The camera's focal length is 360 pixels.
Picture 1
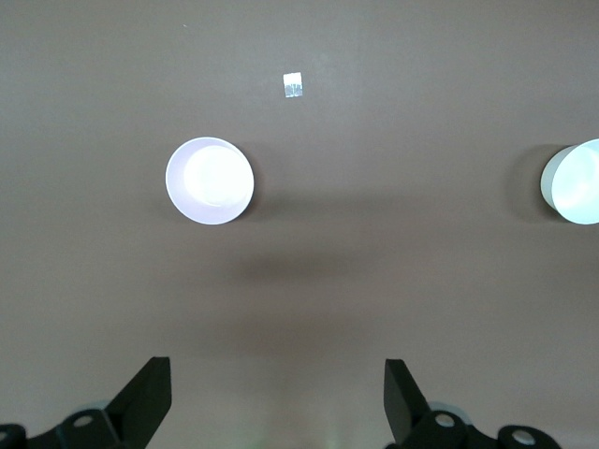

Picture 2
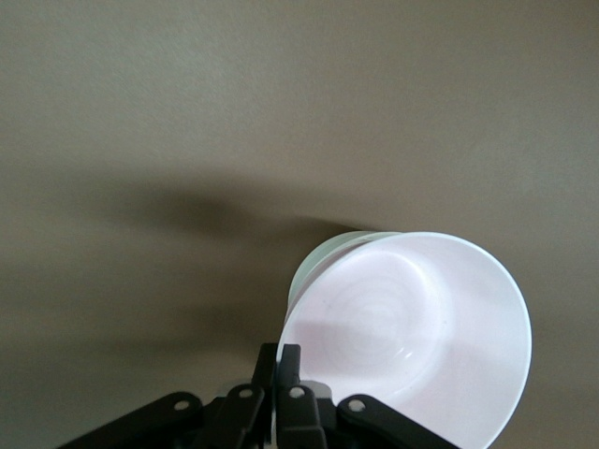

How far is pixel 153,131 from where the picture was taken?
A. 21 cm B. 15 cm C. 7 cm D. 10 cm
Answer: A
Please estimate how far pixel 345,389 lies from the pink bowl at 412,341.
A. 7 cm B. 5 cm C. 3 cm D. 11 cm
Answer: B
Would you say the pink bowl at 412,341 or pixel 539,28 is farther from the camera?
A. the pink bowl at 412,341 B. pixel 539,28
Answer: B
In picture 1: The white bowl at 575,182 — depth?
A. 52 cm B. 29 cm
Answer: A
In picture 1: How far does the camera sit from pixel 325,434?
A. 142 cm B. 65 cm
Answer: B
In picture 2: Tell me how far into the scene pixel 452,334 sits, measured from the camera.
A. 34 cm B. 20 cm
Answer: B
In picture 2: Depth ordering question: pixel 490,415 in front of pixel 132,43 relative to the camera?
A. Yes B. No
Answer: A
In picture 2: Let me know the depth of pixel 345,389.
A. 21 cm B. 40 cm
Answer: A
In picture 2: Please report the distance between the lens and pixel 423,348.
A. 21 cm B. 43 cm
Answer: A
